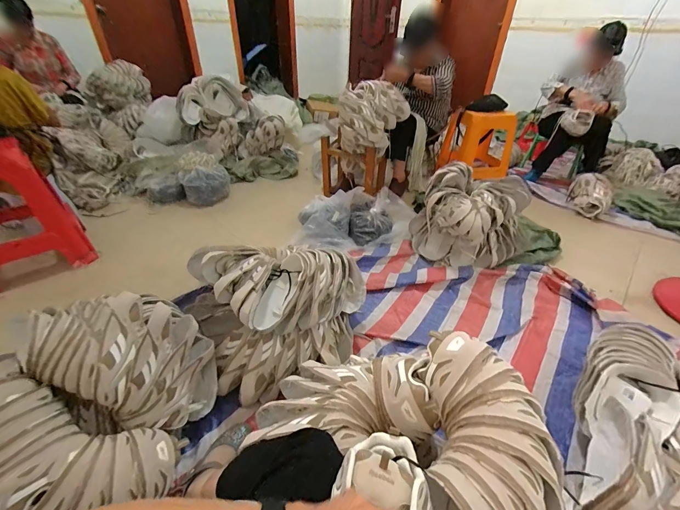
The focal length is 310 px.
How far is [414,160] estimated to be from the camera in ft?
5.86

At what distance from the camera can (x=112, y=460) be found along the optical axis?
57.1cm

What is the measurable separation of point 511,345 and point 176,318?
1.01 m

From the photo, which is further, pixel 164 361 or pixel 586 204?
pixel 586 204

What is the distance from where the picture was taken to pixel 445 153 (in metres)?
2.00

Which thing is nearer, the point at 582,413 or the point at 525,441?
the point at 525,441

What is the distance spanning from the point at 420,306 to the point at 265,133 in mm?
1485

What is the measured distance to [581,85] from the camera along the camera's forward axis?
6.182 ft

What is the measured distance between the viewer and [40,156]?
4.212 feet

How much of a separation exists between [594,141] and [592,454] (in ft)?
6.36

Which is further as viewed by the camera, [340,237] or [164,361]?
[340,237]

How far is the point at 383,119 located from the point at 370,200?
395 mm

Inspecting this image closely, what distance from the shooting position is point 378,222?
1451 mm

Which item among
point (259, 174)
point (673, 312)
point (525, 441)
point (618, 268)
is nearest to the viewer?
point (525, 441)

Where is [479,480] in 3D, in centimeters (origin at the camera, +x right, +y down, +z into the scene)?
(18.9, 30.6, 41.5)

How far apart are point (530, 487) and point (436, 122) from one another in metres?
1.76

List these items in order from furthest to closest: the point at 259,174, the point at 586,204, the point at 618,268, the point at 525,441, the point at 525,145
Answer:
the point at 525,145, the point at 259,174, the point at 586,204, the point at 618,268, the point at 525,441

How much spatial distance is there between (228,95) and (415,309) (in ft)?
6.41

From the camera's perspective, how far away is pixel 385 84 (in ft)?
4.72

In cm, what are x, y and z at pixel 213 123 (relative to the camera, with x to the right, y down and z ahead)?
(-81.7, -84.9, 197.0)

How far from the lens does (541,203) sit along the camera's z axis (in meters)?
1.83

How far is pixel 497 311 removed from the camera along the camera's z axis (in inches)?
44.27

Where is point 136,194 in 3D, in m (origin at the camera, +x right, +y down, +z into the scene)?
(-1.110, -0.327, 1.668)
